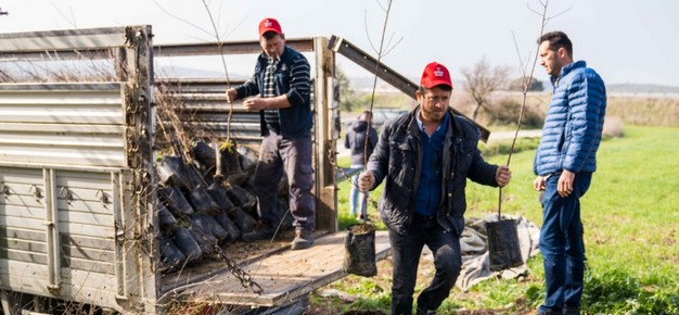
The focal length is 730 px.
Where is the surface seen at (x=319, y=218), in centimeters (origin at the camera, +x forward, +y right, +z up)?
(673, -18, -56)

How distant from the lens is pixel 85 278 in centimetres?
492

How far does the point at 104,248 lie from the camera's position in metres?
4.77

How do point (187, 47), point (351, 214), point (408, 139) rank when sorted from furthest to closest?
point (351, 214) > point (187, 47) > point (408, 139)

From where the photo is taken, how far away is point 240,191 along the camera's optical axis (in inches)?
261

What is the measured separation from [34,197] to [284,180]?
7.92 feet

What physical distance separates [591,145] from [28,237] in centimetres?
402

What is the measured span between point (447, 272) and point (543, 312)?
1.18 m

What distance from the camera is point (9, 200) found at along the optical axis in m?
5.24

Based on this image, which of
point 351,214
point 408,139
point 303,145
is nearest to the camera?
point 408,139

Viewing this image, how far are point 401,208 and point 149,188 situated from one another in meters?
1.64

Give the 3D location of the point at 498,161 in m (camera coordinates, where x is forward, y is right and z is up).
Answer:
(25.78, 5.58, -0.13)

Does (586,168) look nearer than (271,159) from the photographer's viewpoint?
Yes

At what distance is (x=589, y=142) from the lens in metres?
5.12

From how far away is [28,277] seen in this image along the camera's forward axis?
522 cm

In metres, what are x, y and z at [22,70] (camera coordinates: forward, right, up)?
(6.52, -2.83, 0.78)

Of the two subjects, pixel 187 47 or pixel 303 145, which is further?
pixel 187 47

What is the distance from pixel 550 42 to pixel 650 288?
3055mm

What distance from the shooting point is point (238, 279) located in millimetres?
5130

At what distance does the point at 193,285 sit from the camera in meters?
4.90

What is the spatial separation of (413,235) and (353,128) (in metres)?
8.47

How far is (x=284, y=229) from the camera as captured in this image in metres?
6.79
